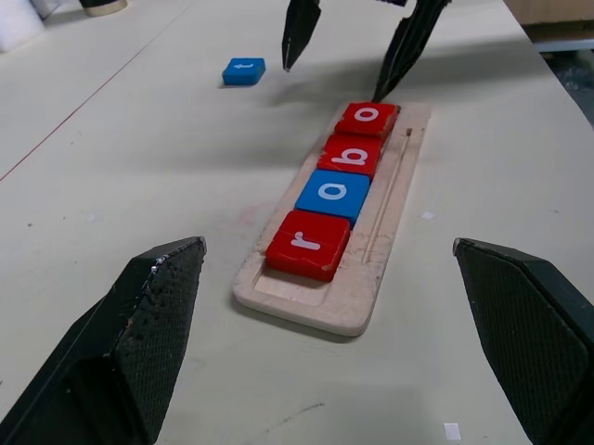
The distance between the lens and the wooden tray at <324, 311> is 153 millimetres.
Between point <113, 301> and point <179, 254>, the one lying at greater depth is point <179, 254>.
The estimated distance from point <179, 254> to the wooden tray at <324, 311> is 82 millimetres.
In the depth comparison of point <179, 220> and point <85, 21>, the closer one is point <179, 220>.
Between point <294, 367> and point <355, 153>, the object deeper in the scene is point <355, 153>.
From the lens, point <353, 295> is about 156 millimetres away.
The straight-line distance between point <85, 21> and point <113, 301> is 680 millimetres.
